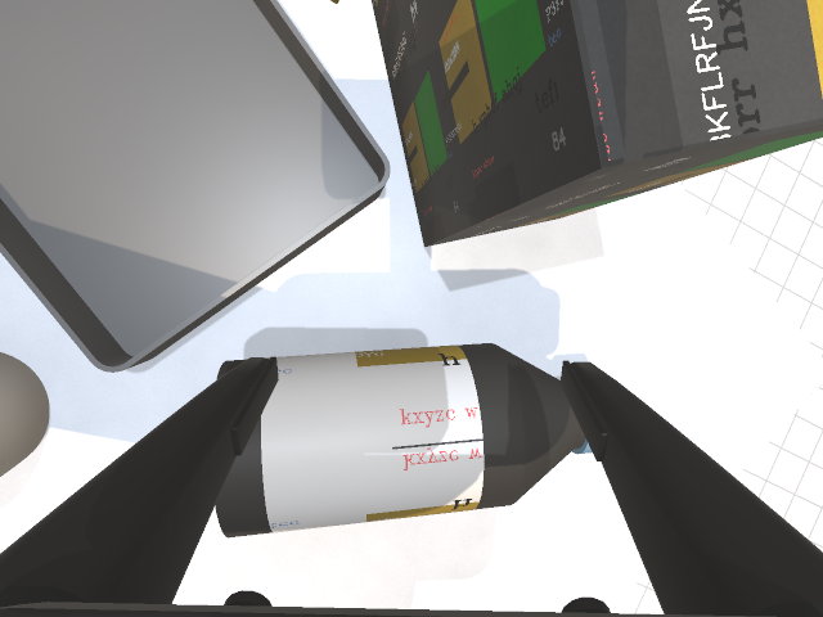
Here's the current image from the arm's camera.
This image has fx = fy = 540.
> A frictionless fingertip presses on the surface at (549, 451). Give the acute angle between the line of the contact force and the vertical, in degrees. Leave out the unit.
36
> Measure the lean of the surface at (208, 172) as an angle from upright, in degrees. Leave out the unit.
90
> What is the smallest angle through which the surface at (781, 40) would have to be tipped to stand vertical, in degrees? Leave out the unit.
90
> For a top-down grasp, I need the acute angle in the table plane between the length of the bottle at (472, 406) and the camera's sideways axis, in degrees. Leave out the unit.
3
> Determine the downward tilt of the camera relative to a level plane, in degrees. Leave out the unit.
81
